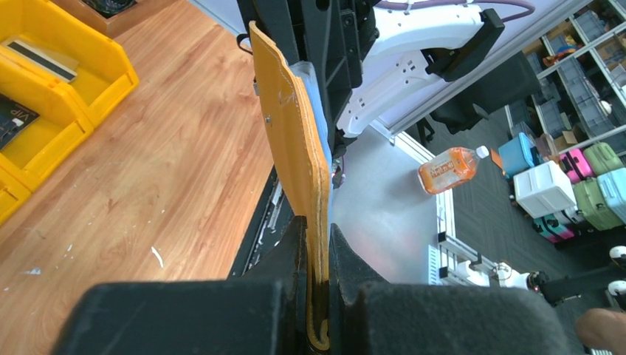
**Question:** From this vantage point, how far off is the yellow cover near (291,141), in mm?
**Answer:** 126

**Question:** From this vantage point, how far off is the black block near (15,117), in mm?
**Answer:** 425

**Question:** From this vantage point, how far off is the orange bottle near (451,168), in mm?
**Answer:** 897

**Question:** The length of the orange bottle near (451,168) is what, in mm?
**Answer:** 204

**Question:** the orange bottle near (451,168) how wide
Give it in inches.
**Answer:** 4.0

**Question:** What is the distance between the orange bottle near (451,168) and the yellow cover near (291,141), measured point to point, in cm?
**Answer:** 86.1

